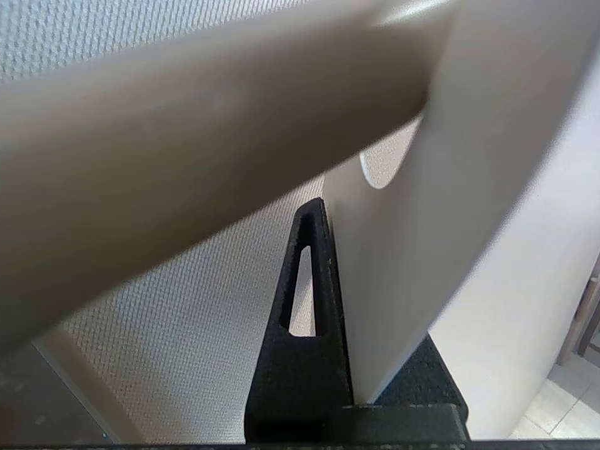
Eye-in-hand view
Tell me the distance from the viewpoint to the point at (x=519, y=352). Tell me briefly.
The point at (x=519, y=352) is at a depth of 668 millimeters.

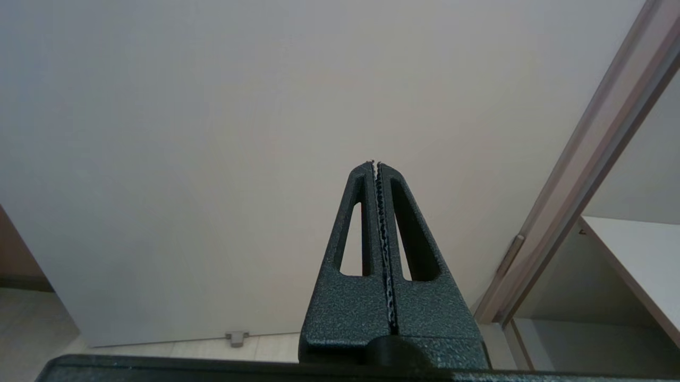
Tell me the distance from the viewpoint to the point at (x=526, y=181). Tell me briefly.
The point at (x=526, y=181) is at a depth of 616 millimeters.

